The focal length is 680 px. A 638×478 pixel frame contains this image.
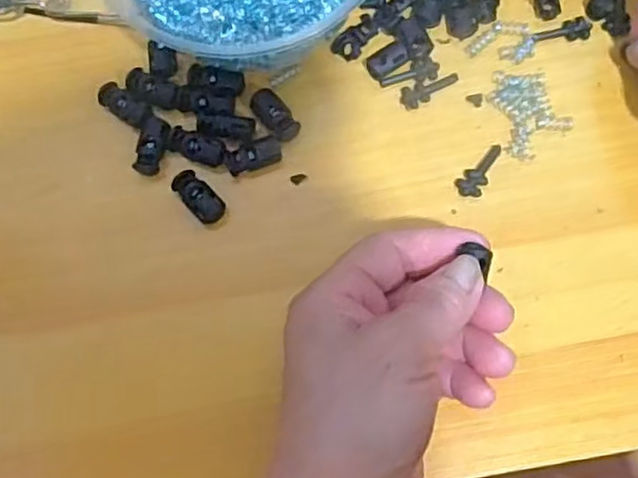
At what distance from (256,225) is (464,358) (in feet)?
0.378

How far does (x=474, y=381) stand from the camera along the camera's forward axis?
0.890 ft

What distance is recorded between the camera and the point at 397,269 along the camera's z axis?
26.7 cm

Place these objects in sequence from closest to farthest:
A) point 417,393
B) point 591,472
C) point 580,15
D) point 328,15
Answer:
1. point 417,393
2. point 328,15
3. point 580,15
4. point 591,472

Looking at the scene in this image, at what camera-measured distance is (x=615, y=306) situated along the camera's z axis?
0.993ft

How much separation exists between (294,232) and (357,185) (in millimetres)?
38

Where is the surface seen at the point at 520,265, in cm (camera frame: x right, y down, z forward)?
(9.2, 1.2, 30.9)

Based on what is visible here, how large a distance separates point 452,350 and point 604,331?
7.4 cm

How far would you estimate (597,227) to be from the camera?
12.26 inches

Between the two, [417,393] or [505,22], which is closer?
[417,393]

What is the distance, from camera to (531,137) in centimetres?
32.4

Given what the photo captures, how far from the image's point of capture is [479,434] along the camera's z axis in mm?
290

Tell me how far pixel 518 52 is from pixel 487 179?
6.9 cm

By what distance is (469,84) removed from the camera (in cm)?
33.4

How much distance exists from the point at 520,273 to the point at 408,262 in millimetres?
68

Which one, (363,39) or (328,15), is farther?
(363,39)

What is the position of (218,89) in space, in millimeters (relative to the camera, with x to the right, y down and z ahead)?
(-49, -74, 335)

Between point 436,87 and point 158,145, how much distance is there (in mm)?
138

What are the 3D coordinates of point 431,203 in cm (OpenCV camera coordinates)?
(5.3, -1.7, 32.0)

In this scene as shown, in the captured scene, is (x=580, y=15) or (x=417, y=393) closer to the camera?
(x=417, y=393)

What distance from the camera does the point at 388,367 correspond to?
219 mm

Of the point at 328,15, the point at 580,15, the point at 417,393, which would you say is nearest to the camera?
the point at 417,393

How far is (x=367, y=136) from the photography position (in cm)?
33.2
